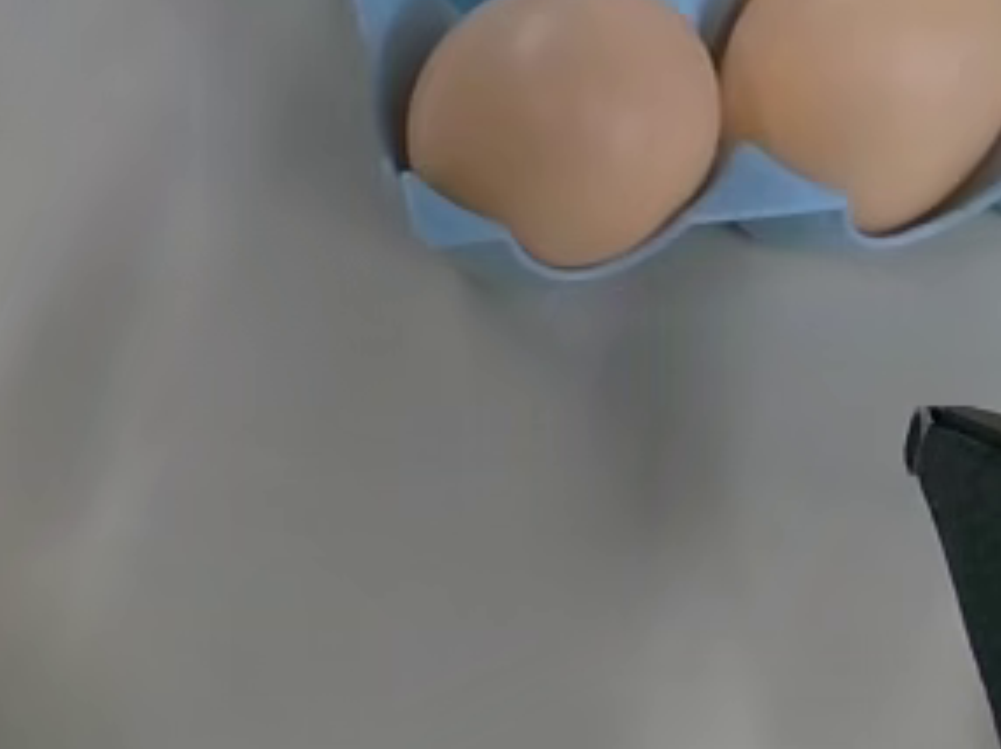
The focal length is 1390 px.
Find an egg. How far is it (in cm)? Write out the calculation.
Position in the image: (565, 103)
Edge pixels: (453, 28), (696, 195)
Apparent span = sqrt((696 - 453)^2 + (195 - 28)^2) = 295 px
Actual span ≈ 4.3 cm
Distance = focal length * actual span / apparent span = 1390 * 4.3 / 295 = 20.3 cm
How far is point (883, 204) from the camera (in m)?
0.203
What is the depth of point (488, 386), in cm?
19.8
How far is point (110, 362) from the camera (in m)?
0.196
